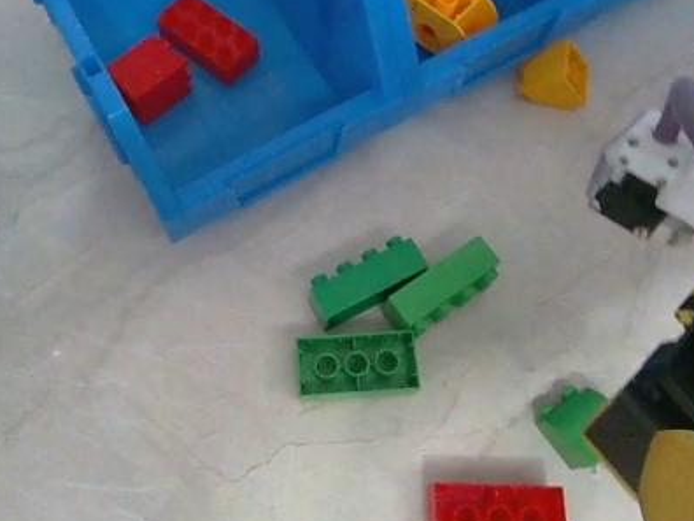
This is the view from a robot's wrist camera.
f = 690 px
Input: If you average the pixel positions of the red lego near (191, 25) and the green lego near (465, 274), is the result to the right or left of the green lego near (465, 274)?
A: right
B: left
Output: B: left
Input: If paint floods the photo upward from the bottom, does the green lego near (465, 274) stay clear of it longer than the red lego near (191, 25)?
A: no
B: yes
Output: A: no
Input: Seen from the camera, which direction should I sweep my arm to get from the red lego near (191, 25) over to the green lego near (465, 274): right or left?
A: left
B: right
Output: B: right
